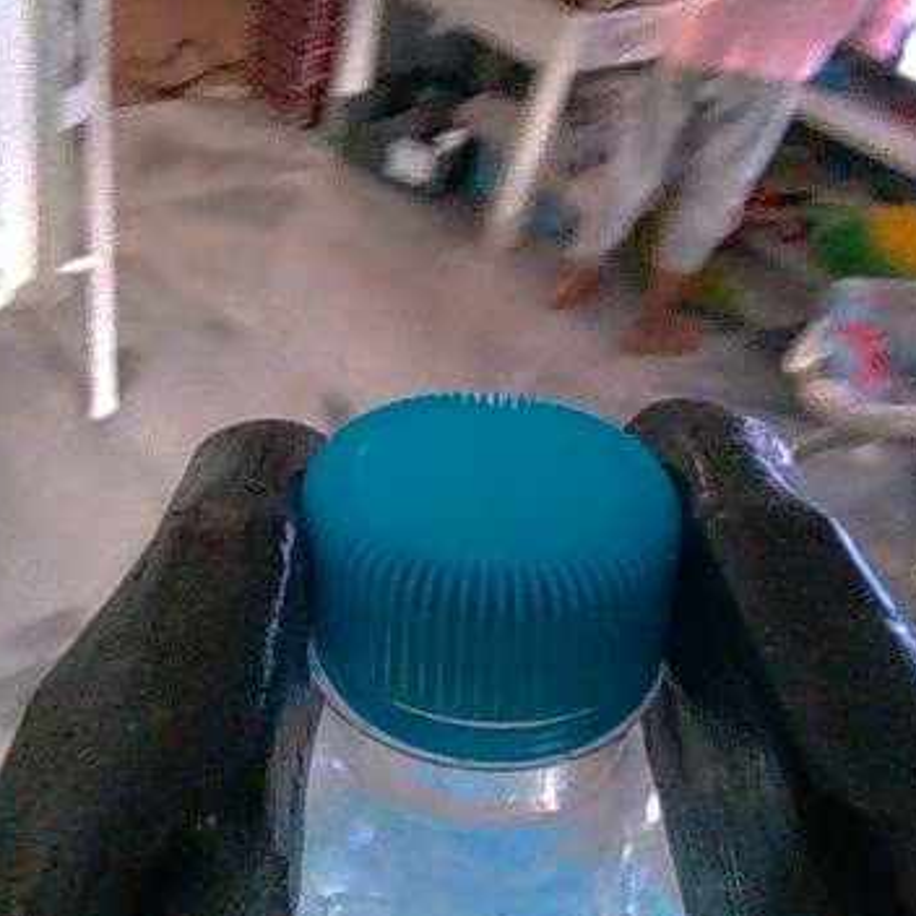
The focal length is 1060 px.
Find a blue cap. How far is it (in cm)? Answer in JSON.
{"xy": [490, 532], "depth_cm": 7.5}
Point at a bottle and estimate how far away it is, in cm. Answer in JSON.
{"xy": [461, 914], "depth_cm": 10.5}
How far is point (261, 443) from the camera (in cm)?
8.9
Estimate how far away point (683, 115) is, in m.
1.39
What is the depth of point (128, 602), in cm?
6.9
